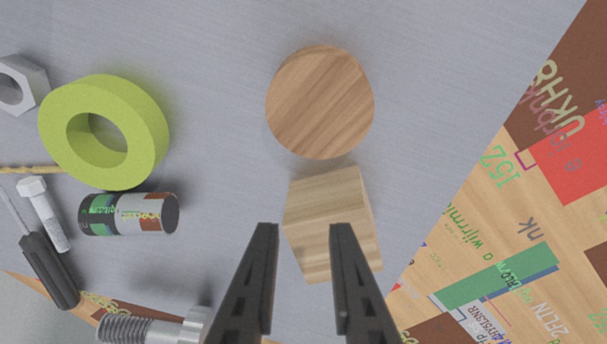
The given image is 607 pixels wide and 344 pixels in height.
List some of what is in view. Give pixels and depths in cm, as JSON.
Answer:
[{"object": "block", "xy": [324, 208], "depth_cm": 17.3}, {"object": "cylinder", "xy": [320, 102], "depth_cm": 15.9}, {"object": "bolt", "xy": [44, 209], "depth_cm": 21.9}, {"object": "battery", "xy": [129, 214], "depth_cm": 19.8}, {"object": "nut", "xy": [28, 81], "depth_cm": 17.3}]

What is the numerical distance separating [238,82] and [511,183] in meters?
0.164

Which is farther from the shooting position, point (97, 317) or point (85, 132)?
point (97, 317)

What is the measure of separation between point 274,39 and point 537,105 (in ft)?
0.451

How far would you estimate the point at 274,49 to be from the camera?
0.171 meters

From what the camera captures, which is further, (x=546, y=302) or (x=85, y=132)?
(x=546, y=302)

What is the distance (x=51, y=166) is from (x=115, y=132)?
0.165ft

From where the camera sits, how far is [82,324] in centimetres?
59.8

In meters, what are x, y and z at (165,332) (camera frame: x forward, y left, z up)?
(0.245, 0.097, -0.113)

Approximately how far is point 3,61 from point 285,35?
0.456ft

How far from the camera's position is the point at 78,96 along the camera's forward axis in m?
0.169

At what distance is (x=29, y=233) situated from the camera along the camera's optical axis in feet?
0.760

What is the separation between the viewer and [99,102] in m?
0.170

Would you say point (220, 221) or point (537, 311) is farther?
point (537, 311)

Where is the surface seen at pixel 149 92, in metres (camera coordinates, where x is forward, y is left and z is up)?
(0.186, 0.082, 0.043)

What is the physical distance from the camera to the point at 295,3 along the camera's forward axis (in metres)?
0.160

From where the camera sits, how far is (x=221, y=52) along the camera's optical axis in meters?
0.173

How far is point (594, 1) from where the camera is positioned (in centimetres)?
15.3
